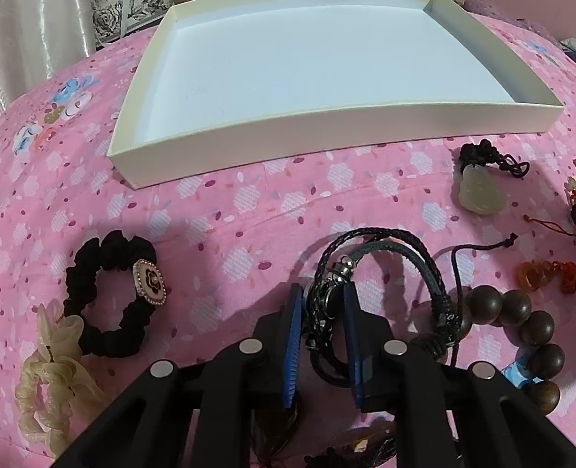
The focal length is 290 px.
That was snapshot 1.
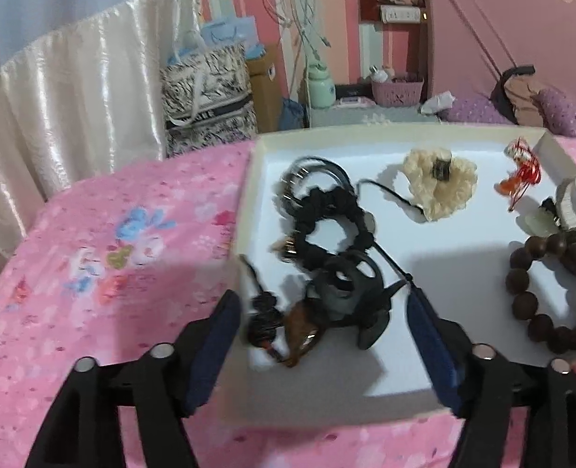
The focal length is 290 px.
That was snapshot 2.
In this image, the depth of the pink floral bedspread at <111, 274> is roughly 21.8 centimeters.
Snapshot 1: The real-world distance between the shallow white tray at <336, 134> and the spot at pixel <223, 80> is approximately 11.5 centimeters.
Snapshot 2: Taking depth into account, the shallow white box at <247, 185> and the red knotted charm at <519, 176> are 25.9 centimeters apart.
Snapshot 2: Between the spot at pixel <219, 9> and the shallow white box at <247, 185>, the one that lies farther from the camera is the spot at pixel <219, 9>.
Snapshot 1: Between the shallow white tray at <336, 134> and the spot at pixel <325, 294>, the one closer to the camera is the spot at pixel <325, 294>.
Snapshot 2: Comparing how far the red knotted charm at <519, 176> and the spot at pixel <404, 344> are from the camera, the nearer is the spot at pixel <404, 344>.
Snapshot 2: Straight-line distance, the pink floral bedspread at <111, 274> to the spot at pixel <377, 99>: 103.0 centimeters.
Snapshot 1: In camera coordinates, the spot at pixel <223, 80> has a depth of 20.3 centimeters.
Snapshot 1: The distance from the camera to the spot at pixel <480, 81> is 19.6 centimeters.
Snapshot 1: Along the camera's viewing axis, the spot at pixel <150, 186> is 16.4 centimeters out.
